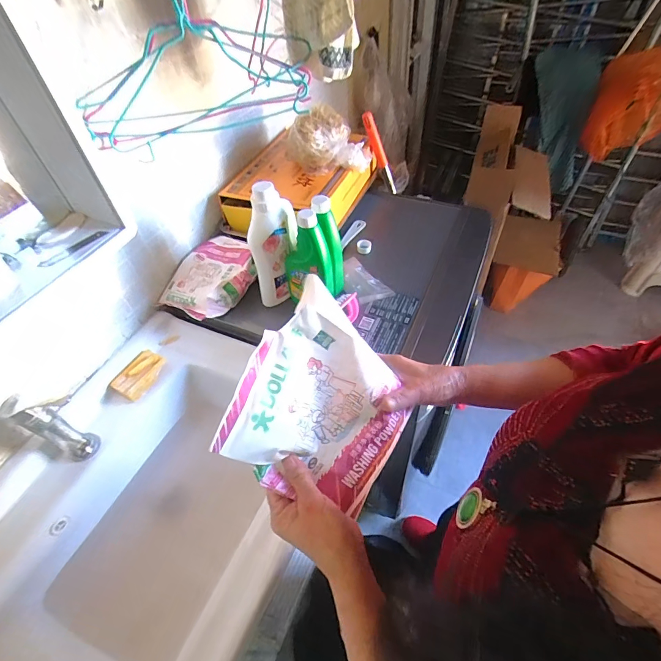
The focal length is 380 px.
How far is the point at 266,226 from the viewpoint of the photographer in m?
0.681

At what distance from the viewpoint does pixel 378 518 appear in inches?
49.25

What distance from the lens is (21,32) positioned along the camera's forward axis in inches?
18.59

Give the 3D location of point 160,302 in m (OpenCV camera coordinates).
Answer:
(-0.366, -0.061, 0.810)

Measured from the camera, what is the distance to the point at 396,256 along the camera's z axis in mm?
1198

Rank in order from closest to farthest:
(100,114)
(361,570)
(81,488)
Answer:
(361,570)
(100,114)
(81,488)

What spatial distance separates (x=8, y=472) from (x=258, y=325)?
48.2 centimetres

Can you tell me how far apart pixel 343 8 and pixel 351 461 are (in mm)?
651

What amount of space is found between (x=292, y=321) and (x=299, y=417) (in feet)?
0.328

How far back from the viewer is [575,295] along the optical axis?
1.976m

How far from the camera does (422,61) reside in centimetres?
166.3

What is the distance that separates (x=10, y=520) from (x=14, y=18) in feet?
2.360

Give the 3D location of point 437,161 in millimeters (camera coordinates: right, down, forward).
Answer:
(577, -914, 2025)

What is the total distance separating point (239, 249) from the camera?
2.739ft

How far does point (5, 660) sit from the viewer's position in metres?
0.527

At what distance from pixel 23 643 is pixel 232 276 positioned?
644mm

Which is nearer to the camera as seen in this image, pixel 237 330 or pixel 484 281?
pixel 237 330

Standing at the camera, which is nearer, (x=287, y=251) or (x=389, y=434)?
(x=389, y=434)

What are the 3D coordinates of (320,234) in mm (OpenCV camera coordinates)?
(-18, -169, 664)

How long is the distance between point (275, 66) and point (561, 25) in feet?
6.419

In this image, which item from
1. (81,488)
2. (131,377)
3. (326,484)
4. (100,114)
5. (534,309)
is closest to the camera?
(326,484)

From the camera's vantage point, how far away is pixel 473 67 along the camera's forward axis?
1.912 m
